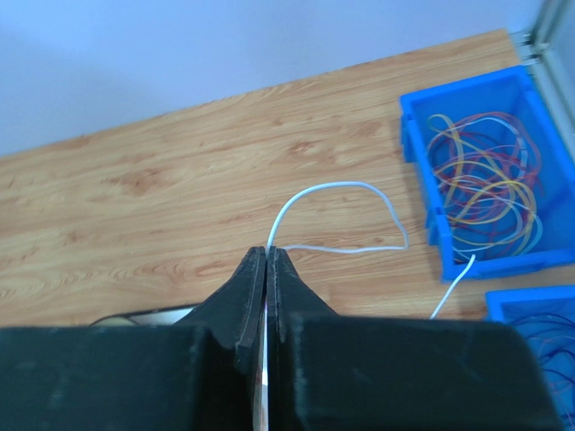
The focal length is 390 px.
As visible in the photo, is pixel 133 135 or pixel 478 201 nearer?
pixel 478 201

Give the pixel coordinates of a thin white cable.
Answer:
(339, 184)

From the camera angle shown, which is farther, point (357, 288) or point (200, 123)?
point (200, 123)

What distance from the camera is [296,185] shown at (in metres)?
0.635

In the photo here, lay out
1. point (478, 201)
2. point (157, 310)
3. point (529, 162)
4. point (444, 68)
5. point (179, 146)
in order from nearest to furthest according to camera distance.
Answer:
point (529, 162) → point (478, 201) → point (157, 310) → point (444, 68) → point (179, 146)

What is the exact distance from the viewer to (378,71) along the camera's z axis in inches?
26.89

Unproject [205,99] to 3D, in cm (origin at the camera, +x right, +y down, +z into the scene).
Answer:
(-16.0, -22.8, 74.5)

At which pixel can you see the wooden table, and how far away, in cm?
(112,225), 69.6 cm

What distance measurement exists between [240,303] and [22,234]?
835 mm

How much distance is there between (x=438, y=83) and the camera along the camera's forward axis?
64.5cm

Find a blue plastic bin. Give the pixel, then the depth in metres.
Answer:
(465,85), 0.504 metres

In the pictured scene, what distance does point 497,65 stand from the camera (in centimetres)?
63.1

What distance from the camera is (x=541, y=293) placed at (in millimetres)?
395

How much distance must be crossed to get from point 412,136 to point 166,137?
47.3 centimetres

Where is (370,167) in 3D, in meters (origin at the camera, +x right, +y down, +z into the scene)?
(0.129, -0.076, 0.616)

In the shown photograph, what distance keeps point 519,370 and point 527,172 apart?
563 mm

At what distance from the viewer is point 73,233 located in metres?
0.711

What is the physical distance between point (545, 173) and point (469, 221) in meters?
0.100

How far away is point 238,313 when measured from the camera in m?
0.084

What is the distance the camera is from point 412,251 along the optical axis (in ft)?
1.807
